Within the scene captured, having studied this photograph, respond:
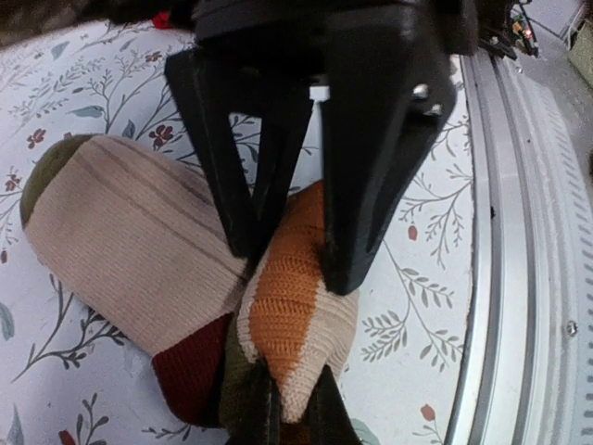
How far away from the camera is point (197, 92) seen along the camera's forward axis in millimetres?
94

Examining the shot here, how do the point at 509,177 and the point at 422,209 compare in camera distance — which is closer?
the point at 422,209

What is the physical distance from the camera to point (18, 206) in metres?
0.134

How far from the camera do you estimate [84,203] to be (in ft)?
0.422

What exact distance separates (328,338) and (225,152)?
2.72 inches

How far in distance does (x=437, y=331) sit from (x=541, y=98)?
0.293 meters

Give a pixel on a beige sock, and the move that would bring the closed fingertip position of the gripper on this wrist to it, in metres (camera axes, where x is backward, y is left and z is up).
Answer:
(130, 241), offset (-0.031, 0.071, 0.042)

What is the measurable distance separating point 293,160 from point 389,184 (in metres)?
0.052

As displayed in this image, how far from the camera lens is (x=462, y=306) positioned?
0.448 feet

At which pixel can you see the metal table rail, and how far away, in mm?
(519, 278), 146 mm

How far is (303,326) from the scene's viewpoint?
0.279 feet

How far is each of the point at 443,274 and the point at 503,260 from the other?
4.5cm

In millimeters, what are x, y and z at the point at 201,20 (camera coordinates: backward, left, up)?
(-84, 29, 63)

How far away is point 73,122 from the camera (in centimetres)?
16.6

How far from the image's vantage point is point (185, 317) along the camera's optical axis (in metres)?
0.113

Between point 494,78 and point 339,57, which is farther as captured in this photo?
point 494,78

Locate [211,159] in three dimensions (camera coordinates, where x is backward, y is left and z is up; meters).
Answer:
(-0.103, 0.028, 0.020)

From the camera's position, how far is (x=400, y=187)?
0.100 meters

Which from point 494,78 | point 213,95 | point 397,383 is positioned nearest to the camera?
point 213,95
